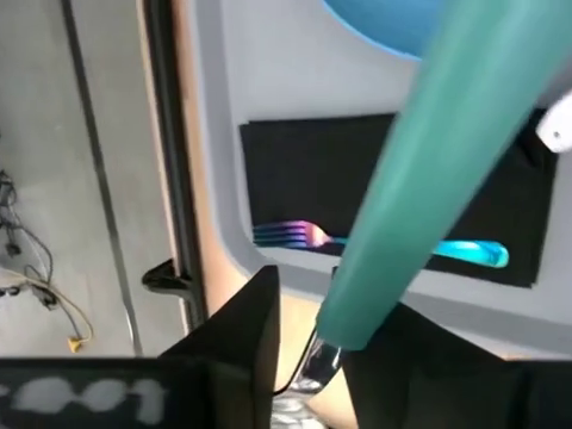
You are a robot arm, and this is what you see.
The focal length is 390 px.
The teal-handled fork at (472, 253) has a depth from the camera of 0.281 meters.
Out of the surface at (132, 25) and the surface at (35, 184), the one further from the camera is the surface at (35, 184).
Depth comparison of the surface at (39, 261) and the surface at (499, 178): the farther is the surface at (39, 261).
The distance of the surface at (316, 286) from the teal-handled fork at (472, 253) is about 0.132 meters.
Of the surface at (381, 119) and the surface at (316, 286), the camera is closer to the surface at (381, 119).
In this image, the depth of the surface at (373, 161) is roughly 0.294 meters.
Going straight from the surface at (39, 261) to the surface at (132, 25) covers 1.586 meters.
